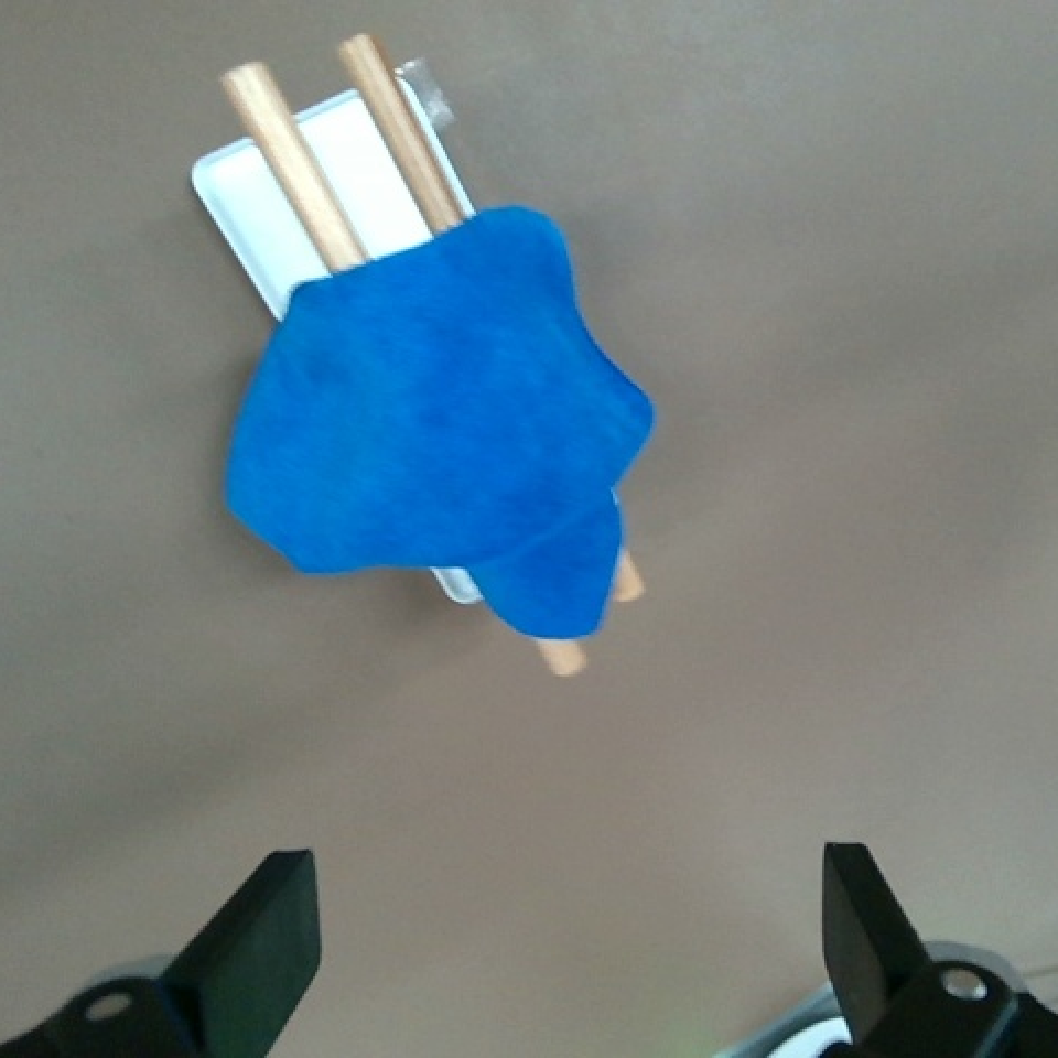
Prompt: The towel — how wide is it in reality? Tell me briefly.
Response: I'd say 15.6 cm.

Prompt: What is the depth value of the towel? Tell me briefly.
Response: It's about 29.7 cm away.

